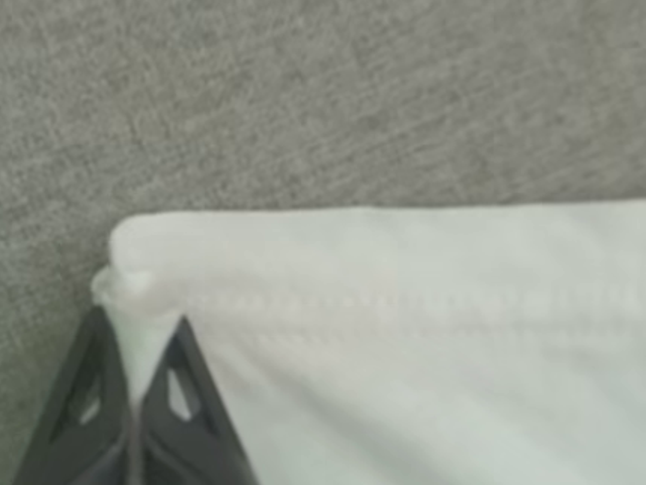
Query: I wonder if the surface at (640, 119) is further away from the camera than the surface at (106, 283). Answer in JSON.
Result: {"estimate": true}
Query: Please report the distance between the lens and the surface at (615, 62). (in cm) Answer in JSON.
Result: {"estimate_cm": 12.1}
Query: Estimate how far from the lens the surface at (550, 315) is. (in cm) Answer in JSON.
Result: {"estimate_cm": 11.6}
